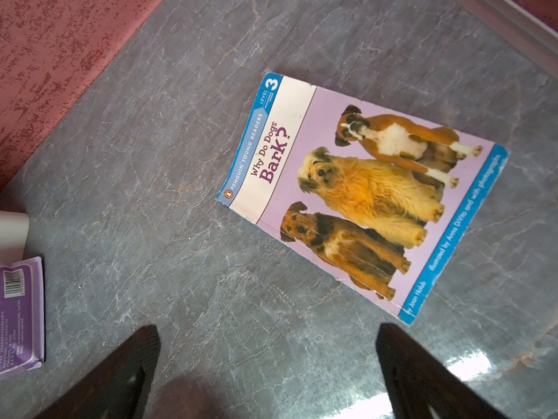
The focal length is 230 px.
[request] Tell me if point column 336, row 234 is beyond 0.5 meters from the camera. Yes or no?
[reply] no
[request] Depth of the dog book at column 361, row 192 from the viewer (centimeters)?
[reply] Maybe 22.7 centimeters.
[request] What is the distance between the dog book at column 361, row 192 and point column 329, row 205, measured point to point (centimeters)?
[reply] Straight line: 3.2 centimeters.
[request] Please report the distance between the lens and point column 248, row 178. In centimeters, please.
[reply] It's about 27.3 centimeters away.
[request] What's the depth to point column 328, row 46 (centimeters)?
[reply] Approximately 26.9 centimeters.
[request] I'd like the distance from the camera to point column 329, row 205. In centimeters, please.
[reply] The camera is 23.8 centimeters from point column 329, row 205.
